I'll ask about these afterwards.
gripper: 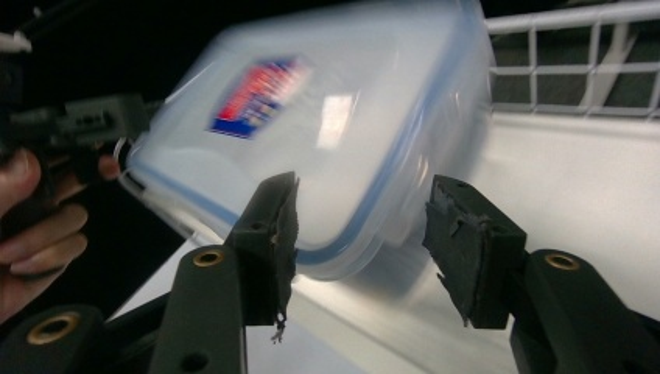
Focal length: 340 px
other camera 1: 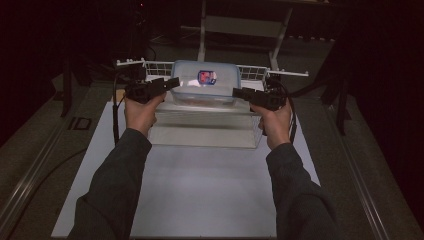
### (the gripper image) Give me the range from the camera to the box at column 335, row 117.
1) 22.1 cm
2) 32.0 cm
1

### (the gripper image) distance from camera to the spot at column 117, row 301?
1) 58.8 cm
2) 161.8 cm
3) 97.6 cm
1

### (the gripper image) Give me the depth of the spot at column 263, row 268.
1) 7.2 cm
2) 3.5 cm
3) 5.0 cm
1

